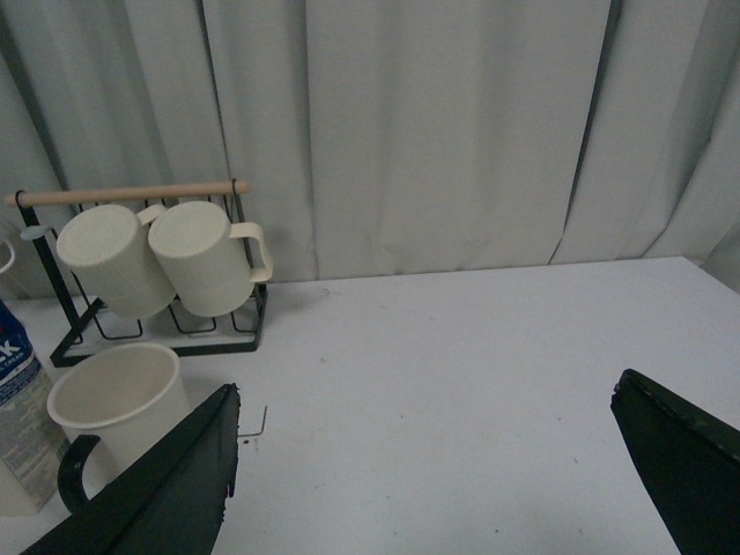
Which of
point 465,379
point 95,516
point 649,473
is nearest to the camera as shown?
point 95,516

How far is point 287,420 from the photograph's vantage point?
43.3 cm

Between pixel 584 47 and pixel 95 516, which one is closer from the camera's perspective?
pixel 95 516

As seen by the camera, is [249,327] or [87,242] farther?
[249,327]

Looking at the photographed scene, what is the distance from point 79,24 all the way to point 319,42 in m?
0.225

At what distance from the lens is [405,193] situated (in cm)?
57.2

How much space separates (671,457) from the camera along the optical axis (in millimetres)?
82

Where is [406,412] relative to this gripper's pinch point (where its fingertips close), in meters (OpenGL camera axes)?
(0.026, -0.101, -0.338)

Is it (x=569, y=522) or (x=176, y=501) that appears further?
(x=569, y=522)

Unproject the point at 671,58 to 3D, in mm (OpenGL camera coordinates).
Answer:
(325, 243, -493)

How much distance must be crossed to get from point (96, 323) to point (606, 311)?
0.609m

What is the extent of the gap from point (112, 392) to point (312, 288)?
0.975ft

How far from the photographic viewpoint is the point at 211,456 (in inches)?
3.28

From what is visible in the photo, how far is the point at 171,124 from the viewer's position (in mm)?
491

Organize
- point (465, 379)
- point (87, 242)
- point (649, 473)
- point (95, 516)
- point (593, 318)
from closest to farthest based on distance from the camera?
point (95, 516), point (649, 473), point (87, 242), point (465, 379), point (593, 318)

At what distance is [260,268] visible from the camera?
501 mm

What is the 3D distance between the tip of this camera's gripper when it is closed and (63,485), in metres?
0.306

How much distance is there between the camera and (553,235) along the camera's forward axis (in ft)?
2.074

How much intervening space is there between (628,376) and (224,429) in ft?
0.274

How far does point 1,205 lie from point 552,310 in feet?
2.188

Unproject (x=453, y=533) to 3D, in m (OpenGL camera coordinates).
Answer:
(0.061, -0.183, -0.334)

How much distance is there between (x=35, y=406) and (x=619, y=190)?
0.657 metres

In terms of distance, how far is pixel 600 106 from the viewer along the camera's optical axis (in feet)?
1.721

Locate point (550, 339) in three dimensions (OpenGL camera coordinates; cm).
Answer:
(20.8, -6.5, -53.0)

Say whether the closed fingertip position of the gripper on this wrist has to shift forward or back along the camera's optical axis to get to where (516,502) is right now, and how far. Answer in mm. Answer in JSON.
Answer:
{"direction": "forward", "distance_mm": 255}

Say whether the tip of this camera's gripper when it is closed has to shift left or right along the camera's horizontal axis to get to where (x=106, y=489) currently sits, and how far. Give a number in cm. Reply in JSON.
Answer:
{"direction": "left", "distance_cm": 4.8}

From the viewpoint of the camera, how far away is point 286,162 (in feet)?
1.752
